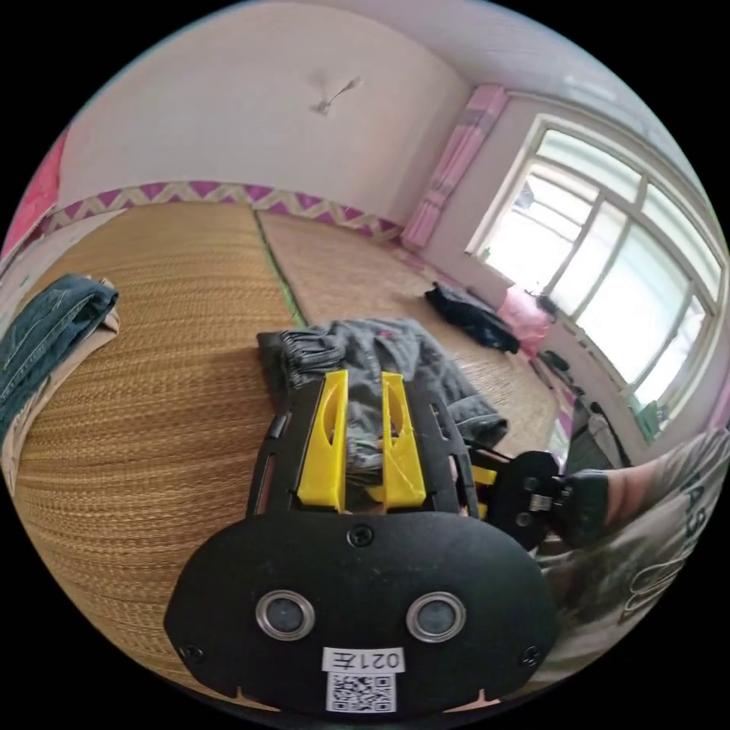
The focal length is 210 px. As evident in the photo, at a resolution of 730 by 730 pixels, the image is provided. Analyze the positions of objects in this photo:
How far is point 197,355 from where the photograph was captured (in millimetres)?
279

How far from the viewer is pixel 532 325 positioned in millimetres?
1298

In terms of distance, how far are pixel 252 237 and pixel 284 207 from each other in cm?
111.7

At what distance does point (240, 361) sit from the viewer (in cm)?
31.2

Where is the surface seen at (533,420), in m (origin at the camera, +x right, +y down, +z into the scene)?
(0.584, 0.171, 0.615)

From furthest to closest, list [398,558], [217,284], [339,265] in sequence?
[339,265], [217,284], [398,558]

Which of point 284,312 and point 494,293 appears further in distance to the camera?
point 494,293

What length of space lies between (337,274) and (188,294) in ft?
1.844

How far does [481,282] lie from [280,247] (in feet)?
6.198

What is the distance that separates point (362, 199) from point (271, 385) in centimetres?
224.4

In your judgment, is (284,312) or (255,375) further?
(284,312)

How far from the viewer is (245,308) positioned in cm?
41.3

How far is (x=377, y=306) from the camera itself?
71.3 centimetres

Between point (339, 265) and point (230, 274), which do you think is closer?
point (230, 274)

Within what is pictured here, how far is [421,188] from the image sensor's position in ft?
6.052

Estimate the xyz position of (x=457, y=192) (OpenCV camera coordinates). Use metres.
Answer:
(0.972, -1.949, 1.723)

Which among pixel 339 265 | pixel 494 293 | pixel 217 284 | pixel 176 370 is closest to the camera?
pixel 176 370

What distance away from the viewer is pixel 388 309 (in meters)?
0.735

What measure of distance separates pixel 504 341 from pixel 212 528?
130.5 centimetres

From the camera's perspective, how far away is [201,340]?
0.989 feet

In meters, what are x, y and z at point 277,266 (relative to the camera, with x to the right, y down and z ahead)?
(-0.308, -0.358, 0.639)

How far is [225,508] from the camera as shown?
0.169 meters

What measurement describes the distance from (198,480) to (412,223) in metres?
2.631
